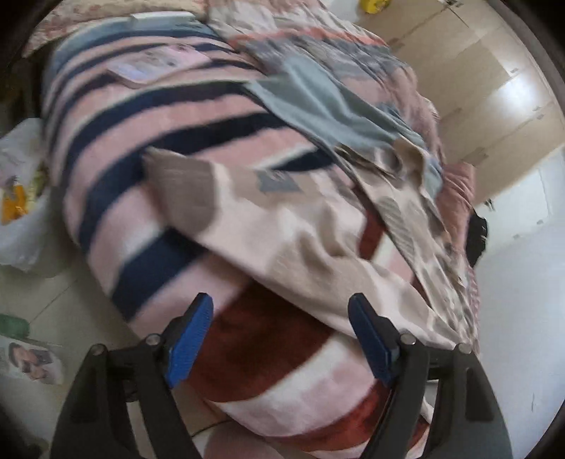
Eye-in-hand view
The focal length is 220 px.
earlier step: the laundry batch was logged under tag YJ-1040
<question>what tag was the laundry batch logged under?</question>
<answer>YJ-1040</answer>
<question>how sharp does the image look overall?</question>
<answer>a bit soft and blurry</answer>
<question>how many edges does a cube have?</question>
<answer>12</answer>
<question>Give me the range from the camera to point <301, 277>. I need it in cm. Format: JSON</question>
<answer>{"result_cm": 15.2}</answer>
<question>Can you tell how far point <297, 259> is from the camera? I need it in cm. Format: JSON</question>
<answer>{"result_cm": 16.0}</answer>
<question>How far back from the lens is the point located at <300, 226>? I need it in cm. Format: JSON</question>
<answer>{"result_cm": 17.8}</answer>
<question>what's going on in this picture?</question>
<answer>a two-fingered gripper is reaching toward a bed with a striped cover and some rumpled clothes and fabric lying on it.</answer>
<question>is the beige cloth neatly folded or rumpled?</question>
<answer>rumpled</answer>
<question>Has point <268, 130> got more than 50 centimetres of space between it and the camera? Format: JSON</question>
<answer>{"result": false}</answer>
